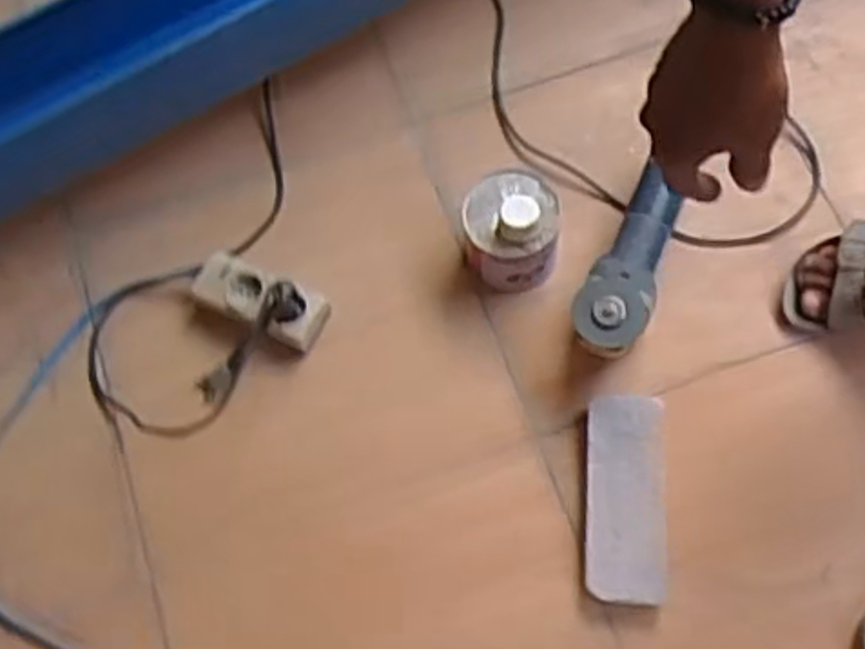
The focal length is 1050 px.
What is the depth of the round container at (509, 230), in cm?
110.8
